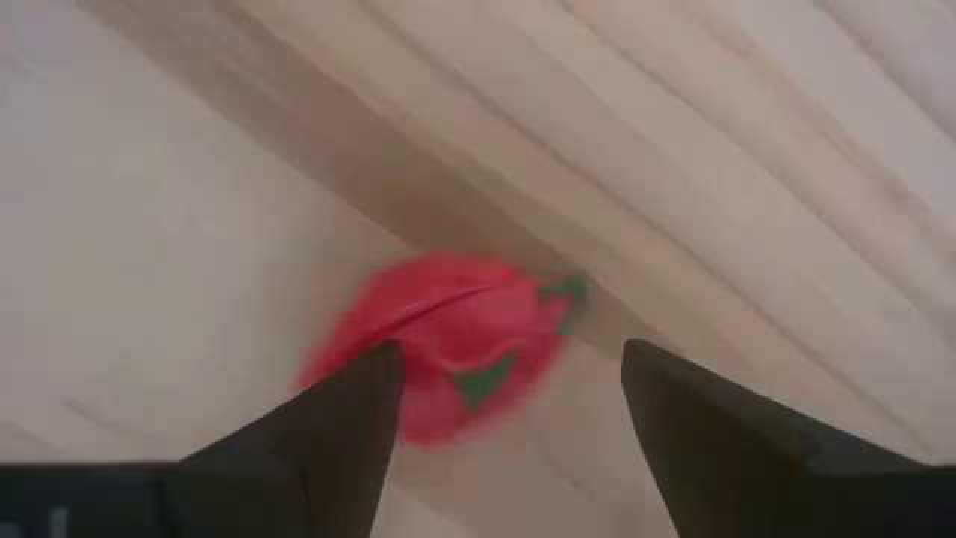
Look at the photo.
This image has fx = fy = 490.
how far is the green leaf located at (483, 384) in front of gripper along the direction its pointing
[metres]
0.022 metres.
